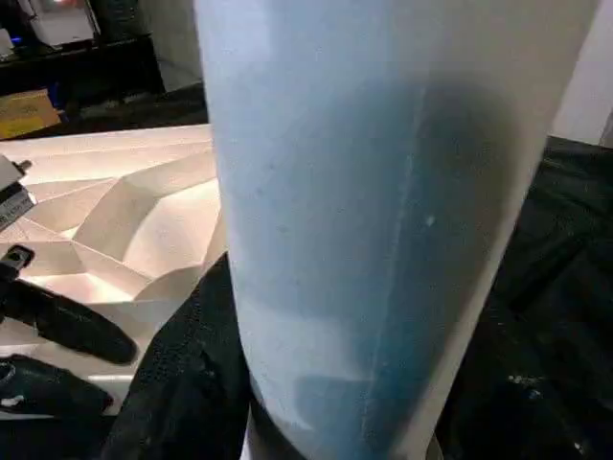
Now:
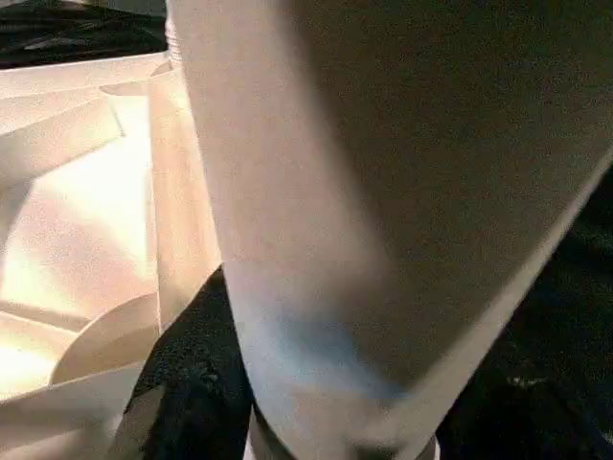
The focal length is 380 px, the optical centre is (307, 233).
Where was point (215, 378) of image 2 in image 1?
on the gripper
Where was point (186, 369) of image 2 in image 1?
on the gripper
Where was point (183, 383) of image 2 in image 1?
on the gripper
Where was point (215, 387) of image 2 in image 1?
on the gripper
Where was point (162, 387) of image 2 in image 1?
on the gripper
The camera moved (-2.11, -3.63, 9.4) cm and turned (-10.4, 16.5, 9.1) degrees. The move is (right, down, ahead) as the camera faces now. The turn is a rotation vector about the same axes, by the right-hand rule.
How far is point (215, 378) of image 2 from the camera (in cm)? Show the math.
In image 1: it moves with the camera, so can't triangulate
Estimated depth ≈ 6.7 cm
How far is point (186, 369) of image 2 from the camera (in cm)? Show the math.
In image 1: it moves with the camera, so can't triangulate
Estimated depth ≈ 6.4 cm
